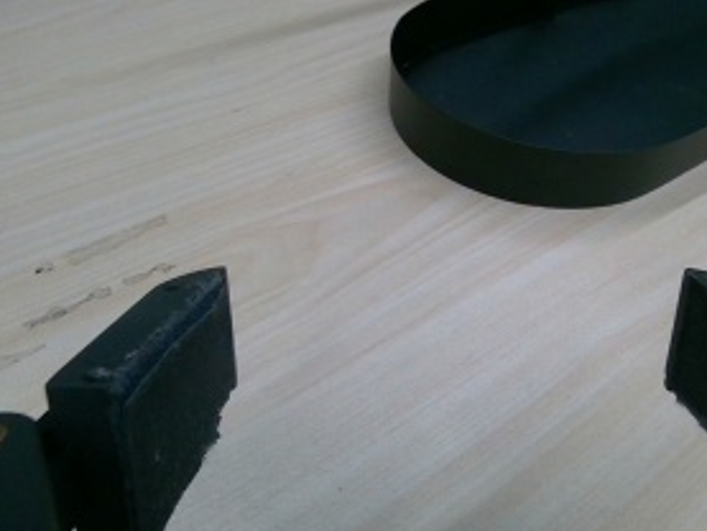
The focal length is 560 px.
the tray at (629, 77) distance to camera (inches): 11.7
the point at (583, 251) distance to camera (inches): 8.6
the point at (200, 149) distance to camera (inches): 10.5
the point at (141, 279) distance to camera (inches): 8.5
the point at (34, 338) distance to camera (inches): 7.9
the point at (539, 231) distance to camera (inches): 8.9
